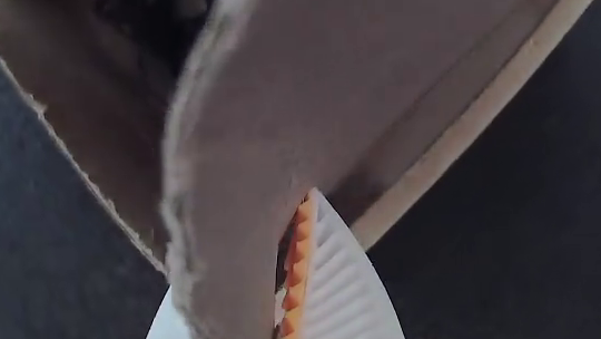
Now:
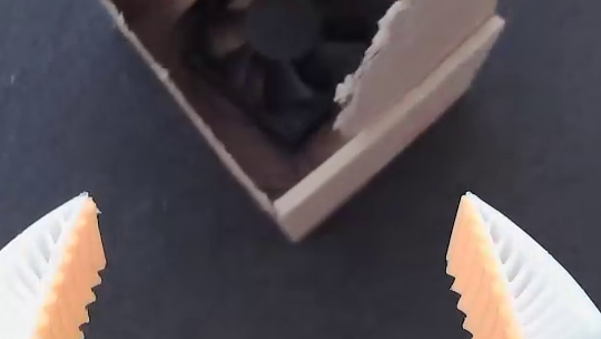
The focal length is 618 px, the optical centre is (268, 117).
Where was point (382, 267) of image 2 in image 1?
[472, 336]
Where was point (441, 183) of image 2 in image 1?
[557, 204]
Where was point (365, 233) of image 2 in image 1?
[447, 291]
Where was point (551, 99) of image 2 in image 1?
out of view
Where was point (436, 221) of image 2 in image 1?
[551, 262]
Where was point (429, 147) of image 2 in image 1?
[537, 148]
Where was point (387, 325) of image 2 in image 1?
out of view
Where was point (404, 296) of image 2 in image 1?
out of view
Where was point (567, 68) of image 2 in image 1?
out of view
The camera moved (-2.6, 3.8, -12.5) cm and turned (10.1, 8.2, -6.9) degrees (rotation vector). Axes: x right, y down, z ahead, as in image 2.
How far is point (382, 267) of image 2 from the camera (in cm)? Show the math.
In image 1: (472, 336)
Lens distortion: too large to triangulate
Depth by eye ≈ 30.7 cm
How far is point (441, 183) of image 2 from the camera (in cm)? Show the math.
In image 1: (557, 204)
Lens distortion: too large to triangulate
Depth by eye ≈ 31.6 cm
